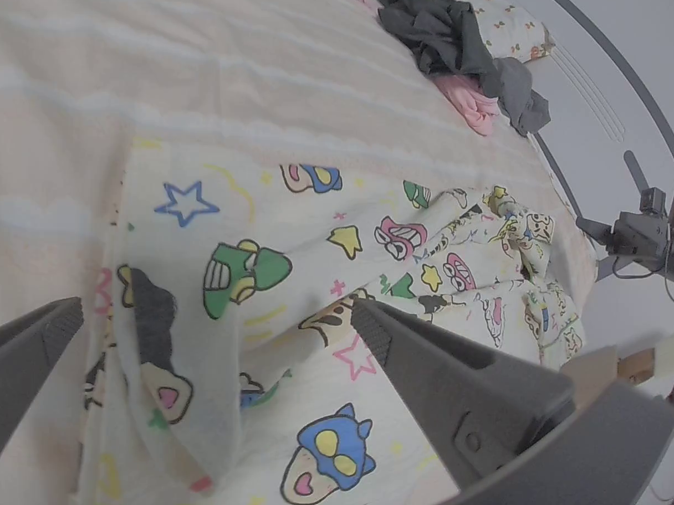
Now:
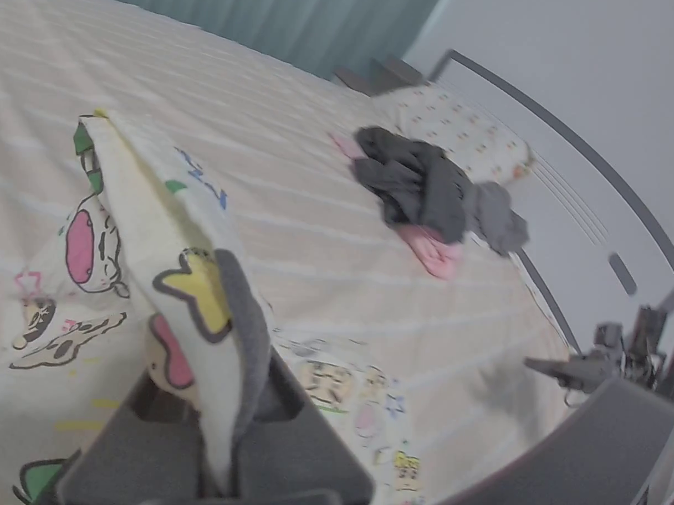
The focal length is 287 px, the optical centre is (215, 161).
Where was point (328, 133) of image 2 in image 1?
out of view
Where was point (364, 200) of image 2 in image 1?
[398, 48]
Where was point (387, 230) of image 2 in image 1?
[424, 78]
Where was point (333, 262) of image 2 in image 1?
[386, 94]
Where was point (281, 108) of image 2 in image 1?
out of view
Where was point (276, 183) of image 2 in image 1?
[308, 15]
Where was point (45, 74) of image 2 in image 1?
out of view
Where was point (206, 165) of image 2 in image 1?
out of view
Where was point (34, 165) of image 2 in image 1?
out of view
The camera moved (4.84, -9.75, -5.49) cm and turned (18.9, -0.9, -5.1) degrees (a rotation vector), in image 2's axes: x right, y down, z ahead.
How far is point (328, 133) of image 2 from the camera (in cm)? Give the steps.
Same point in image 1: out of view, so can't triangulate
Depth by eye ≈ 73.0 cm
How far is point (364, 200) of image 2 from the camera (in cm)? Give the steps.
Same point in image 1: (398, 48)
Lens distortion: too large to triangulate
Depth by eye ≈ 53.4 cm
